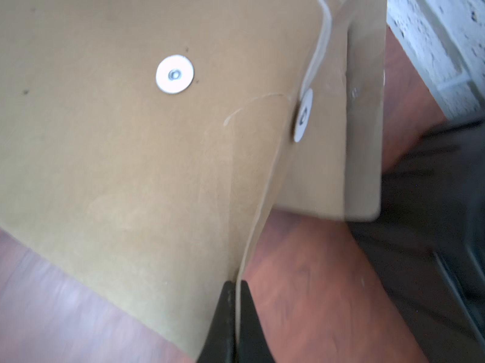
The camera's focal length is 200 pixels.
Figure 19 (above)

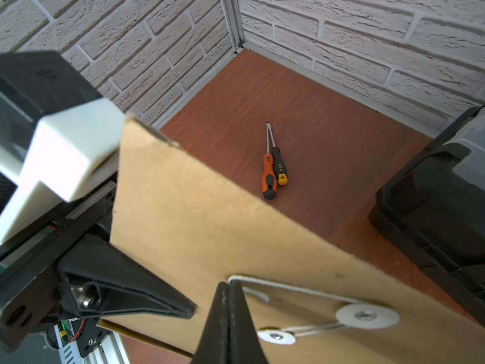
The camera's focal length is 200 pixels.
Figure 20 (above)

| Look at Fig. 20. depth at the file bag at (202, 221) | 3.2 inches |
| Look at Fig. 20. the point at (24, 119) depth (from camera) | 2.6 inches |
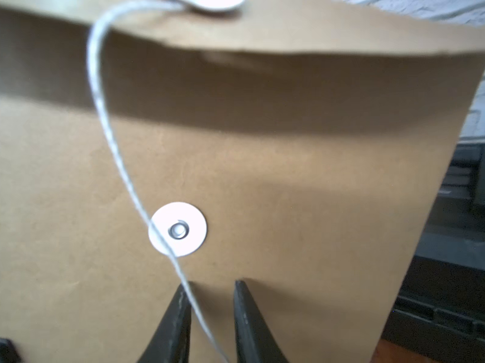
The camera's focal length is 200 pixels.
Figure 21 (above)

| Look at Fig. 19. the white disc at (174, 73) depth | 6.8 inches |
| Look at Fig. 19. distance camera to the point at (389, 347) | 9.6 inches |
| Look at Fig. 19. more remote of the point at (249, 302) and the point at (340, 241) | The point at (340, 241) |
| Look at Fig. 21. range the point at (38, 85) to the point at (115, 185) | 1.6 inches |
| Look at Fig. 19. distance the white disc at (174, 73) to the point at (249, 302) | 6.7 inches |
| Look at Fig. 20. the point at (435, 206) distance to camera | 9.1 inches |
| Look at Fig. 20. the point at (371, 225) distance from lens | 15.1 inches |
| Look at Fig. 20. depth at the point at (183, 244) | 3.7 inches |
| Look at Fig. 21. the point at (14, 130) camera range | 2.5 inches |
